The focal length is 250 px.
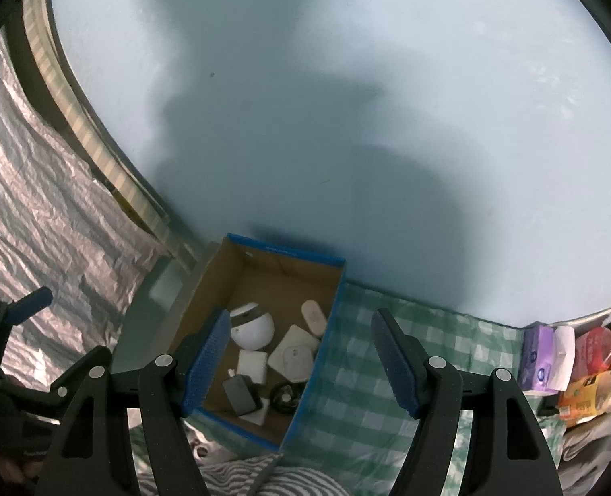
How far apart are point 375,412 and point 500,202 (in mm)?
368

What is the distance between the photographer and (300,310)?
0.49 meters

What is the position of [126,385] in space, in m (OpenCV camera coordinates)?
(-0.064, 0.049, 0.061)

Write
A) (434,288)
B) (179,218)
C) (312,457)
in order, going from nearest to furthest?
(312,457)
(434,288)
(179,218)

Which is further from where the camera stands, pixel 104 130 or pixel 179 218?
pixel 179 218

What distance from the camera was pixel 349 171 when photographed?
30.2cm

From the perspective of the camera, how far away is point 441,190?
0.26 m

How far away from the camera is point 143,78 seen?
0.862 feet

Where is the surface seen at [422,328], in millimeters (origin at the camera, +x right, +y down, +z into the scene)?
(221, 150, 415)

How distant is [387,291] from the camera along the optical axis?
0.48 metres

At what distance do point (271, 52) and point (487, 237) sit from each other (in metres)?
0.35

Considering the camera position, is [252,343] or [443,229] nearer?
[443,229]

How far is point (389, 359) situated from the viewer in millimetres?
88

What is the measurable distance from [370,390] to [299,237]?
0.30 m

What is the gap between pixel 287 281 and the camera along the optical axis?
52.5 centimetres

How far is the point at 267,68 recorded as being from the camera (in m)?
0.22

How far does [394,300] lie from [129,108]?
0.63 meters

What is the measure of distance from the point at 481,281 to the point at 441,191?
20.1 centimetres

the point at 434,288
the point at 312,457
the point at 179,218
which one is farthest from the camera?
the point at 179,218

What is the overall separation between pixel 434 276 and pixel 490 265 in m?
0.11

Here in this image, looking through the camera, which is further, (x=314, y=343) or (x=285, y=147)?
(x=314, y=343)

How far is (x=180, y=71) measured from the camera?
9.68 inches

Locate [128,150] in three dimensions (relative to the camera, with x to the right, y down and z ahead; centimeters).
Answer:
(-40.0, -22.3, 42.7)
